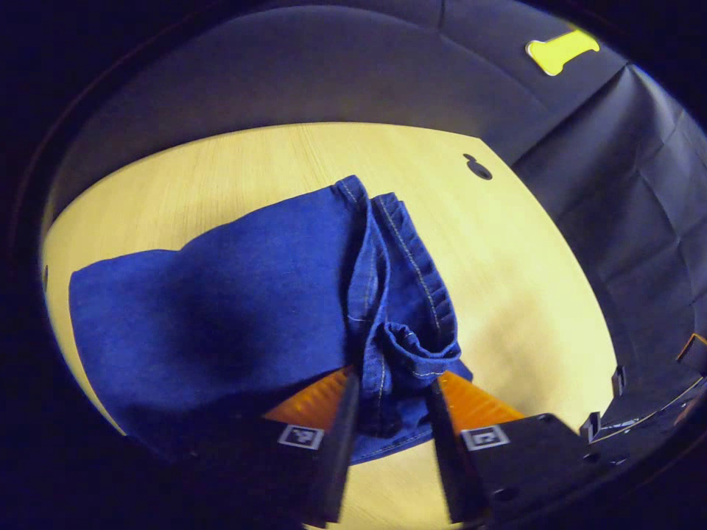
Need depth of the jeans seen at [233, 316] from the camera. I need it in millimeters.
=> 139 mm.
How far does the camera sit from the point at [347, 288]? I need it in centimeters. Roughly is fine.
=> 16 cm.
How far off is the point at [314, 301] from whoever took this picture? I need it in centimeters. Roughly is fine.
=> 16 cm.
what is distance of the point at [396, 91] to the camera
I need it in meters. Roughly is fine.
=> 0.23 m.
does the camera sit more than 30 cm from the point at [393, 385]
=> No.
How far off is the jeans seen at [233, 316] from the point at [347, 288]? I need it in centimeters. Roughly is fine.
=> 8 cm.
